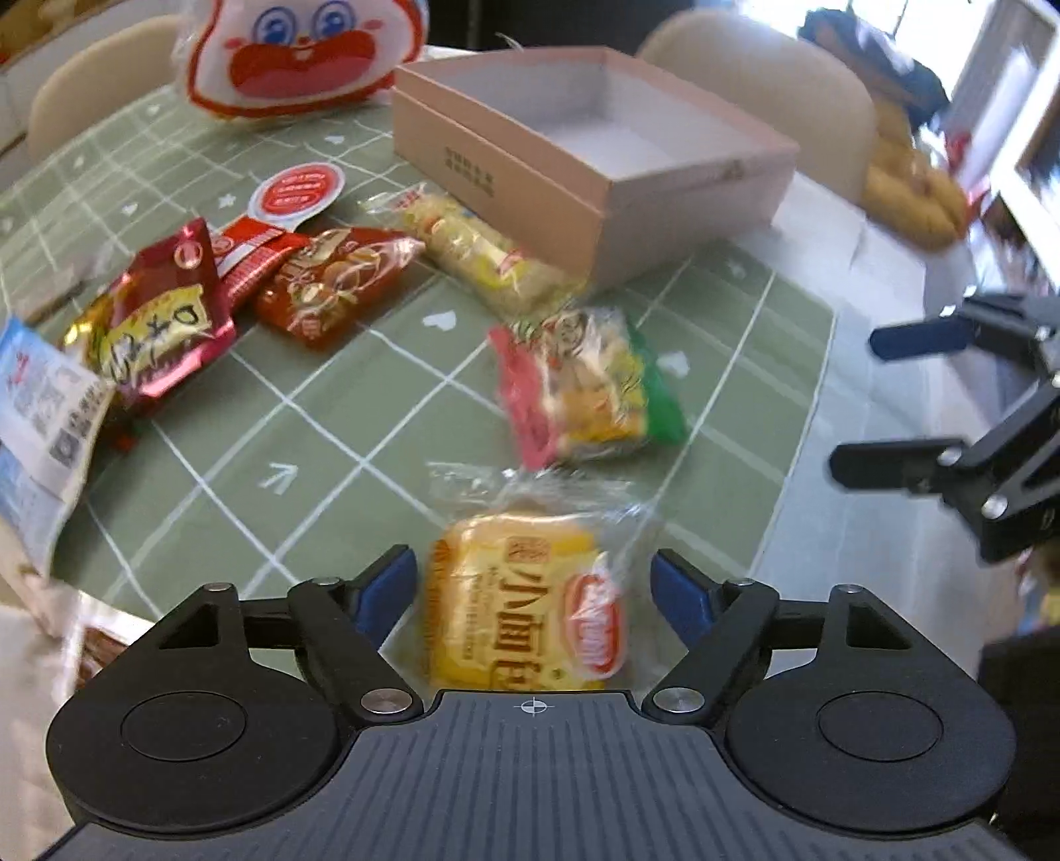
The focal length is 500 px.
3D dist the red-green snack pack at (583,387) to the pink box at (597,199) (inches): 3.2
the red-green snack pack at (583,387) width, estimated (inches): 2.5
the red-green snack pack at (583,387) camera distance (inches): 7.3
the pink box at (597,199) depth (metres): 0.190
